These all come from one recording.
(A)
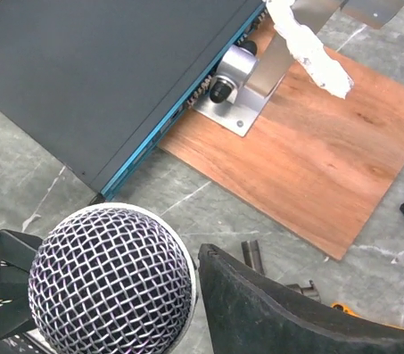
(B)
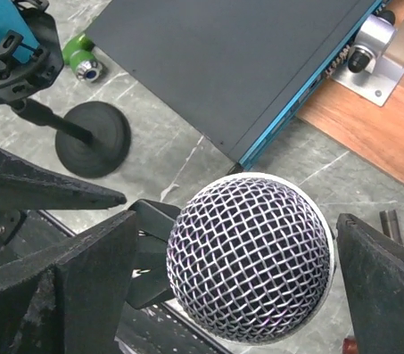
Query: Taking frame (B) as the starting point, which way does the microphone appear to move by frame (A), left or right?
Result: left
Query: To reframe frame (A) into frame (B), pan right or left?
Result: left
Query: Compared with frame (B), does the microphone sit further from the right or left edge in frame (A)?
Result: right
